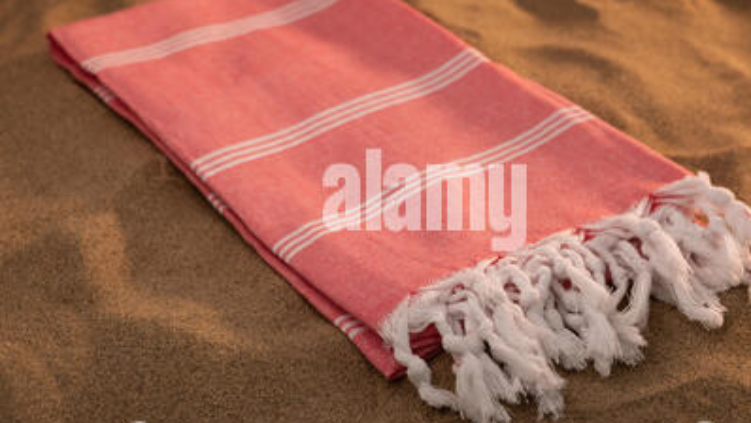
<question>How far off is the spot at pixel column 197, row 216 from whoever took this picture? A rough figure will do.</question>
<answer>83 centimetres</answer>
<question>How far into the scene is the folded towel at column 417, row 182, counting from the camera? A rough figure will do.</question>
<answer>82 centimetres</answer>
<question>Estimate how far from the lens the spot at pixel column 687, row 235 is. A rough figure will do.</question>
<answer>76 centimetres</answer>
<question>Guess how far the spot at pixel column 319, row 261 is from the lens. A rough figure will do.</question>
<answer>77 centimetres</answer>
